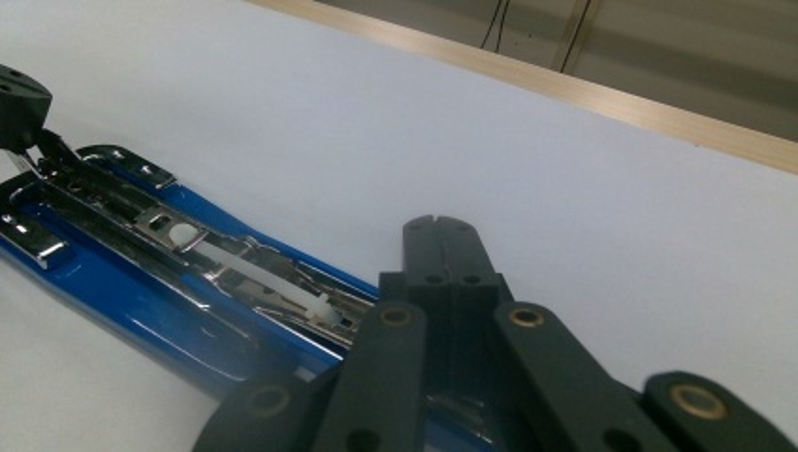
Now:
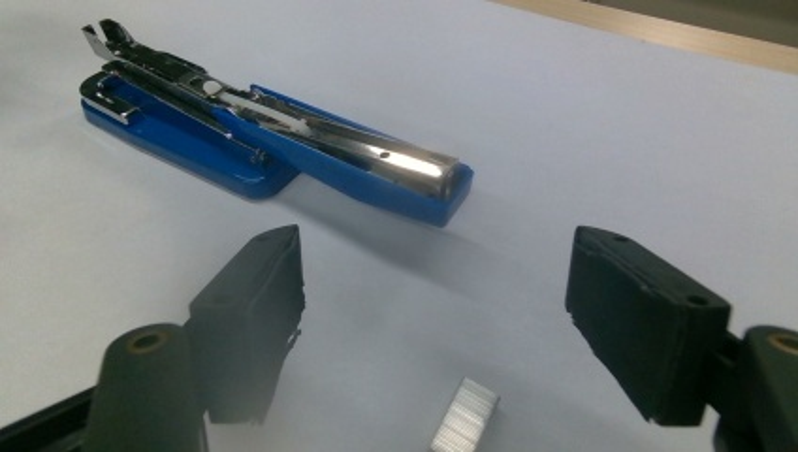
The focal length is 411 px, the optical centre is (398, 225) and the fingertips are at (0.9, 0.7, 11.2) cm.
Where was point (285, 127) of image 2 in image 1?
[296, 306]
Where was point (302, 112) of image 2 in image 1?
[318, 277]
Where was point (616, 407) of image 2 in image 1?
out of view
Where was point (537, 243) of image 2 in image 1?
out of view
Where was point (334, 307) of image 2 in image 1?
out of view
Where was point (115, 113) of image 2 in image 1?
[29, 252]
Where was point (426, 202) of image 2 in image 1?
out of view
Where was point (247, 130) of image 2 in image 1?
[234, 309]
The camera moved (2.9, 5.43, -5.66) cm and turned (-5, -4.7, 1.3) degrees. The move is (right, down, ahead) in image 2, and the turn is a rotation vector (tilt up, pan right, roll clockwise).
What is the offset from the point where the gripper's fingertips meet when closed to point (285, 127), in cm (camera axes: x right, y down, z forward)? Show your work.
Same point in image 1: (296, 306)
Lens distortion: small
Without the rotation = (296, 306) rotated by (5, 4.7, -1.3) degrees = (334, 270)
Shift in y = 270 - 127 = 143 px
Pixels from centre = 270 - 225 = 45 px
Depth = (focal length * move down - pixels from centre * move ahead) / shift = (411 * 5.43 - 45 * (-5.66)) / 143 = (2231.73 - (-254.7)) / 143 = 2486.43 / 143 = 17.4 cm
Right of the camera = (x - centre x) * depth / focal length = (285 - 398) * 17.4 / 411 = -4.8 cm
Down from the camera = (y - centre y) * depth / focal length = (127 - 225) * 17.4 / 411 = -4.1 cm
Offset = (right, down, depth) - fingertips = (-4.8, -4.1, 17.4) - (0.9, 0.7, 11.2) = (-5.7, -4.8, 6.2) cm
Between the fingers? no
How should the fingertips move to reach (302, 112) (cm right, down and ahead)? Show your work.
Same point in image 1: (318, 277)
Lens distortion: small
Without the rotation = (318, 277) rotated by (5, 4.7, -1.3) degrees = (354, 242)
Shift in y = 242 - 112 = 130 px
Pixels from centre = 242 - 225 = 17 px
Depth = (focal length * move down - pixels from centre * move ahead) / shift = (411 * 5.43 - 17 * (-5.66)) / 130 = (2231.73 - (-96.22)) / 130 = 2327.95 / 130 = 17.9 cm
Right of the camera = (x - centre x) * depth / focal length = (302 - 398) * 17.9 / 411 = -4.2 cm
Down from the camera = (y - centre y) * depth / focal length = (112 - 225) * 17.9 / 411 = -4.9 cm
Offset = (right, down, depth) - fingertips = (-4.2, -4.9, 17.9) - (0.9, 0.7, 11.2) = (-5.1, -5.6, 6.7) cm
Between the fingers? no
